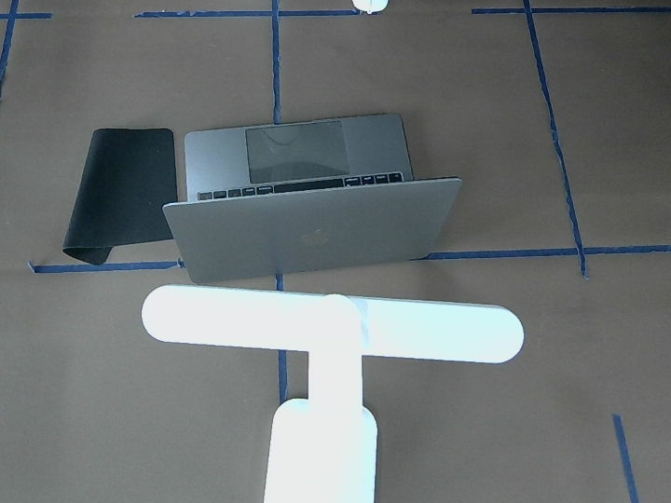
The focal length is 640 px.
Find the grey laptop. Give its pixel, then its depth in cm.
(302, 199), 65.2 cm
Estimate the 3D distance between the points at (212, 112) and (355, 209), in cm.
33.4
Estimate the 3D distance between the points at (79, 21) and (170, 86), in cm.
18.0
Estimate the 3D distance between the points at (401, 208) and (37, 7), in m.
0.661
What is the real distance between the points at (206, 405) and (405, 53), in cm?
57.2
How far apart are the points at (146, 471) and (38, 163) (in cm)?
42.9
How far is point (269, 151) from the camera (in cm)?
88.8
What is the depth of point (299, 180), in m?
0.876
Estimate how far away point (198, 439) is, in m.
0.747
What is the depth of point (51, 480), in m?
0.721
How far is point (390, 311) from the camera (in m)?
0.468
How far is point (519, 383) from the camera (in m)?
0.784
